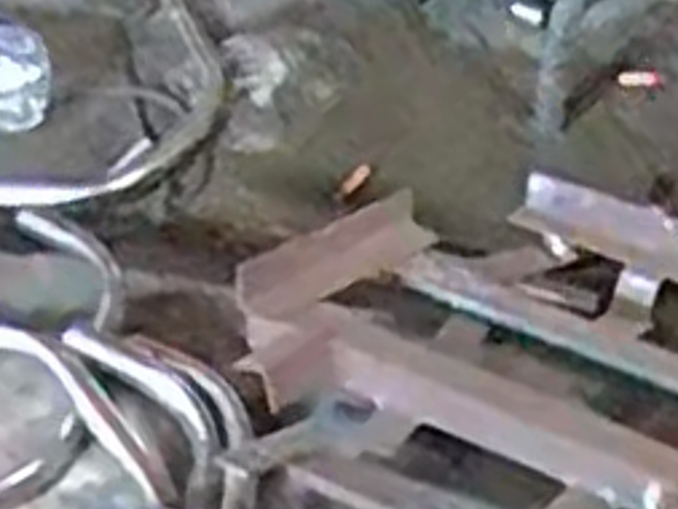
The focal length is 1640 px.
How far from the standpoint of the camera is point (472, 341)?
3.054 feet

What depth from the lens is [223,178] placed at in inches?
48.69

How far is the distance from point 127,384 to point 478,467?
0.199m

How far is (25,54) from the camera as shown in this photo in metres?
1.262

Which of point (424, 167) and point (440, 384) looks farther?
point (424, 167)

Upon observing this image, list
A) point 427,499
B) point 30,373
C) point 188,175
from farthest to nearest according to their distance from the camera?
point 188,175, point 30,373, point 427,499

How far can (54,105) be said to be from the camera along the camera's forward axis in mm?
1279

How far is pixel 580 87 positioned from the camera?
4.075ft

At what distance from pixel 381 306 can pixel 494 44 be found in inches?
17.46

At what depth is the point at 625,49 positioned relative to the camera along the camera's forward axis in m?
1.244

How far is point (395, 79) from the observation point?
1315 millimetres

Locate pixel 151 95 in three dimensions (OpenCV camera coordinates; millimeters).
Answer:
(-143, -123, 1289)

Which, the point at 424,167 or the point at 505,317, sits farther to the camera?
the point at 424,167

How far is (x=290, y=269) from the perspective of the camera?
3.010 ft

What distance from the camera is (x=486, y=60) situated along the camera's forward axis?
4.313 feet

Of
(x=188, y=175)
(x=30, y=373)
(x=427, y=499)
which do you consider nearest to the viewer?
(x=427, y=499)

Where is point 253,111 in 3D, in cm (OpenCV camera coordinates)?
(-6.6, -11.2, 129.3)

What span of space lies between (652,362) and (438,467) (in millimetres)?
146

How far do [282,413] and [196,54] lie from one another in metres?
0.500

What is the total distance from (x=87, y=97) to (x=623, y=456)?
58.5 centimetres

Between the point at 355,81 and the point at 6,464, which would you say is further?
the point at 355,81

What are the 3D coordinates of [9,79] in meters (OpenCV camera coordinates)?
(-0.247, -0.132, 1.272)

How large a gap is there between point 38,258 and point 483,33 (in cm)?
45.2
